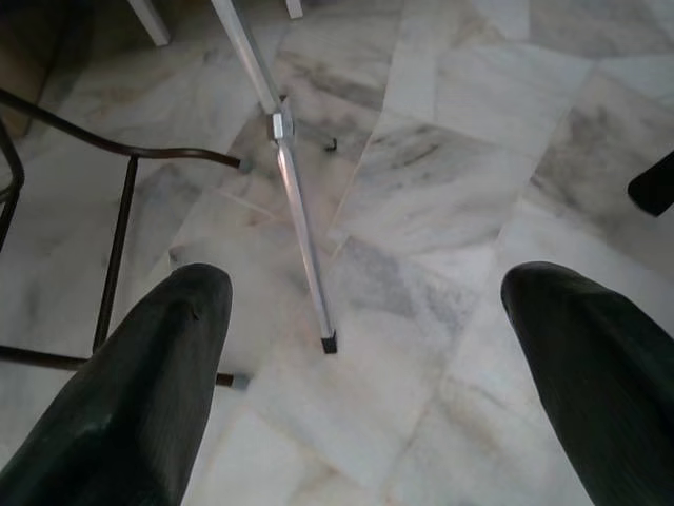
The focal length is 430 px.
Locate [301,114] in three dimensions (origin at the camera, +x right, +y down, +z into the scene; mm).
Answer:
(-88, -312, 971)

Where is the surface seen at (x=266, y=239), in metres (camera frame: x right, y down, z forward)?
(-0.142, -0.026, 0.834)

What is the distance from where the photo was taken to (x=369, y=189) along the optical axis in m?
0.85

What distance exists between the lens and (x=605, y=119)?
844 mm

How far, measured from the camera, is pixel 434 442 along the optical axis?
0.63m

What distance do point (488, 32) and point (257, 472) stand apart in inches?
40.29

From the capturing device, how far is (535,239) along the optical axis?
2.453ft

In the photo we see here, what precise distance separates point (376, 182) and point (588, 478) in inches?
31.56

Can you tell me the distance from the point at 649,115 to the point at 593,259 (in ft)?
1.15

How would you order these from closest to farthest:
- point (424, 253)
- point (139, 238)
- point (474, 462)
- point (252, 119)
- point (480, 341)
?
1. point (474, 462)
2. point (480, 341)
3. point (424, 253)
4. point (139, 238)
5. point (252, 119)

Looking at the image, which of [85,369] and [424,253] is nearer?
[85,369]

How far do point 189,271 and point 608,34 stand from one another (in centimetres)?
114.7

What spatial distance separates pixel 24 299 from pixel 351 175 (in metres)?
0.69

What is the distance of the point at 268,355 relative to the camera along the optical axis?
0.72m

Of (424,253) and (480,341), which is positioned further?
(424,253)

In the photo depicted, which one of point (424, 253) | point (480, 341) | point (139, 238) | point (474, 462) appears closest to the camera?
point (474, 462)

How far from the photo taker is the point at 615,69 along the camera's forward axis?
89.1 centimetres

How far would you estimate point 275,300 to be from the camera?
770mm

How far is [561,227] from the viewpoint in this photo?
2.475 feet

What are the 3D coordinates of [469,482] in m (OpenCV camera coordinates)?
(0.178, 0.318, 0.597)

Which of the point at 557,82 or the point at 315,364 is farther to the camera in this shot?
the point at 557,82

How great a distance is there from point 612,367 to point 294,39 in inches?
46.96

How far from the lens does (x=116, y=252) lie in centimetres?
76.3
